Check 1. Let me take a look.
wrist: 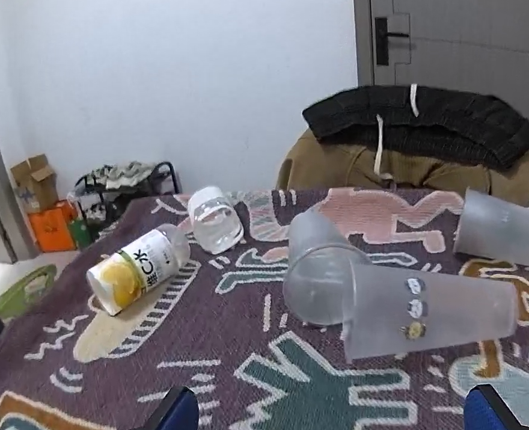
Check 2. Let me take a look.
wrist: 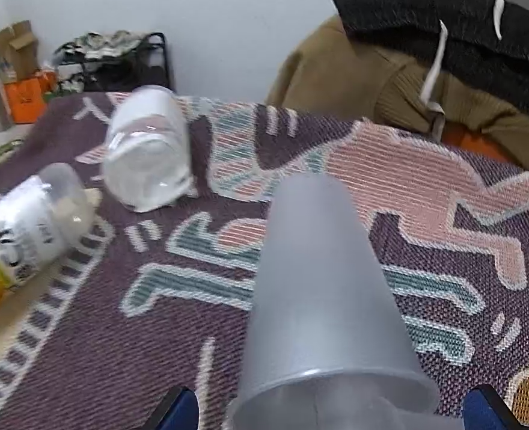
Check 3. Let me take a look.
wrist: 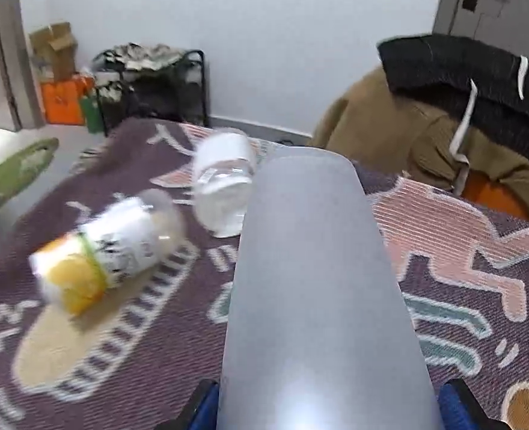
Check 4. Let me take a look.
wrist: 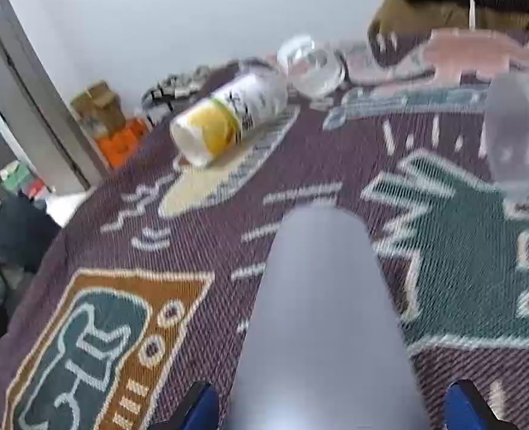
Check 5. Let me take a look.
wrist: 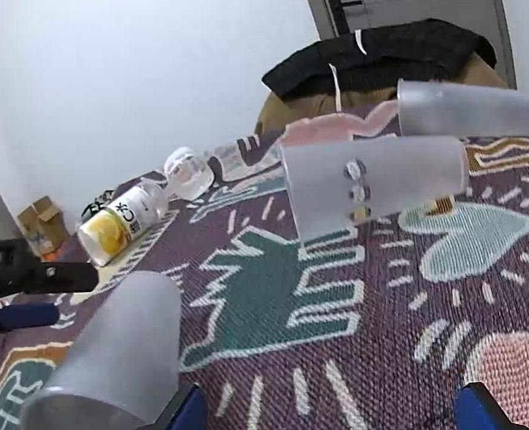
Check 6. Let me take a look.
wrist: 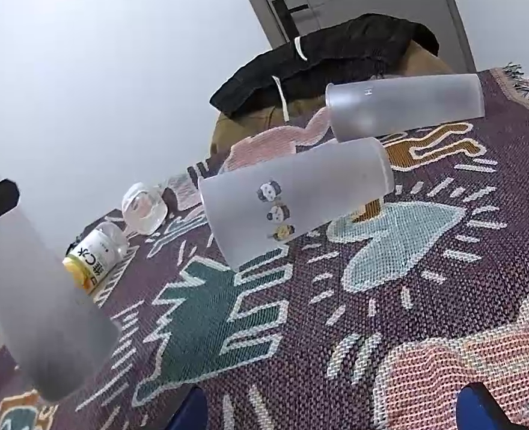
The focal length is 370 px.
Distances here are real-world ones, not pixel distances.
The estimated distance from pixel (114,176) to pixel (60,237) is 2.3 ft.
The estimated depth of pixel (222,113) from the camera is 2.7 ft.
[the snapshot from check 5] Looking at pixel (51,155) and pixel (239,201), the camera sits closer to pixel (239,201).
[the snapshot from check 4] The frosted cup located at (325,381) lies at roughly 0.3 ft from the camera.
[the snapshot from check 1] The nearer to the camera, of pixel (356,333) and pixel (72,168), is pixel (356,333).
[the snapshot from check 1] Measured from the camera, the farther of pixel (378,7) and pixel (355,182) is pixel (378,7).
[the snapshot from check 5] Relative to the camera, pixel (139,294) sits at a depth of 0.8 ft.
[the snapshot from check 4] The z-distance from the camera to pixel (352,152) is 1.1 ft.
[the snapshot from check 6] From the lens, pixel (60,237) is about 7.7 ft away.
